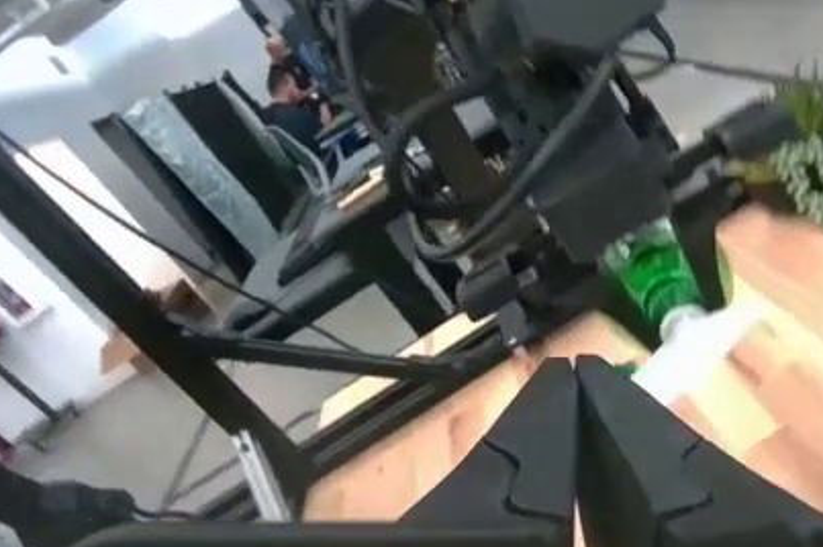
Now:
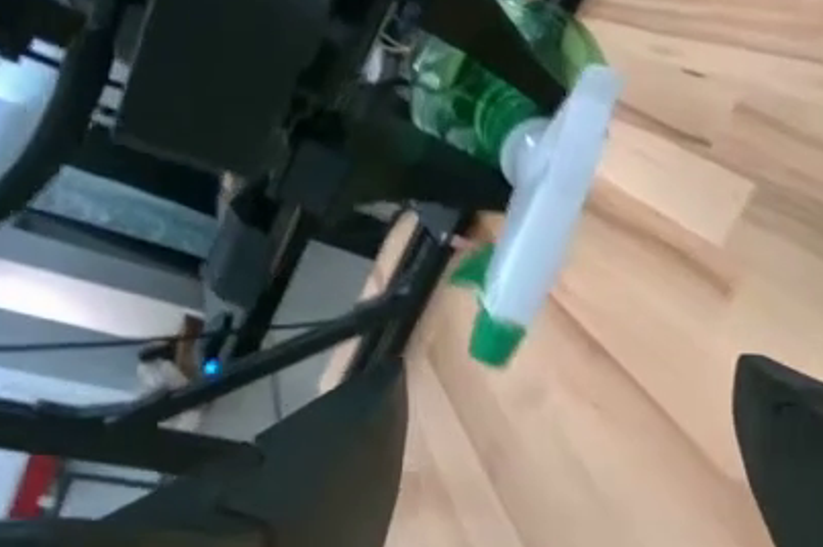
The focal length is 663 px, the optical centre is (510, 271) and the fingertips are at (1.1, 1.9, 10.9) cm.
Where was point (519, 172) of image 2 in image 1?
[672, 336]
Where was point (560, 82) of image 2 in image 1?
[724, 298]
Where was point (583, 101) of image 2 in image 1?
[729, 314]
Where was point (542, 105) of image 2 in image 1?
[706, 305]
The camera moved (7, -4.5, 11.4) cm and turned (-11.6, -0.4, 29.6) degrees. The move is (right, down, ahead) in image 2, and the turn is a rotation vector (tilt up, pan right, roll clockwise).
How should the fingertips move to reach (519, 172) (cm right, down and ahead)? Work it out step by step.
Same point in image 1: (672, 336)
Lens distortion: small
Corrected for the turn = (672, 336) rotated by (11.6, 0.4, -29.6) degrees = (656, 116)
Shift in x = 656 − 519 = 137 px
Pixels from centre = 656 − 510 = 146 px
Depth = (focal length × move right − pixels from centre × move ahead) ÷ shift = (663 × 7 − 146 × 11.4) ÷ 137 = (4641 − 1664.4) ÷ 137 = 2976.6 ÷ 137 = 21.7 cm
Right of the camera = (x − centre x) × depth ÷ focal length = (519 − 510) × 21.7 ÷ 663 = 0.3 cm
Down from the camera = (y − centre y) × depth ÷ focal length = (172 − 271) × 21.7 ÷ 663 = -3.2 cm
Offset = (right, down, depth) − fingertips = (0.3, -3.2, 21.7) − (1.1, 1.9, 10.9) = (-0.8, -5.1, 10.8) cm
If I closed now, would that point be between the fingertips? no
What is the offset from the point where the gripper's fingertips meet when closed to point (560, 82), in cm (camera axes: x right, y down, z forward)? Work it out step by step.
Same point in image 1: (724, 298)
Lens distortion: small
Corrected for the turn = (724, 298) rotated by (11.6, 0.4, -29.6) degrees = (685, 54)
Shift in x = 685 − 560 = 125 px
Pixels from centre = 685 − 510 = 175 px
Depth = (focal length × move right − pixels from centre × move ahead) ÷ shift = (663 × 7 − 175 × 11.4) ÷ 125 = (4641 − 1995) ÷ 125 = 2646 ÷ 125 = 21.2 cm
Right of the camera = (x − centre x) × depth ÷ focal length = (560 − 510) × 21.2 ÷ 663 = 1.6 cm
Down from the camera = (y − centre y) × depth ÷ focal length = (82 − 271) × 21.2 ÷ 663 = -6.0 cm
Offset = (right, down, depth) − fingertips = (1.6, -6.0, 21.2) − (1.1, 1.9, 10.9) = (0.5, -7.9, 10.3) cm
If I closed now, would that point be between the fingertips? no
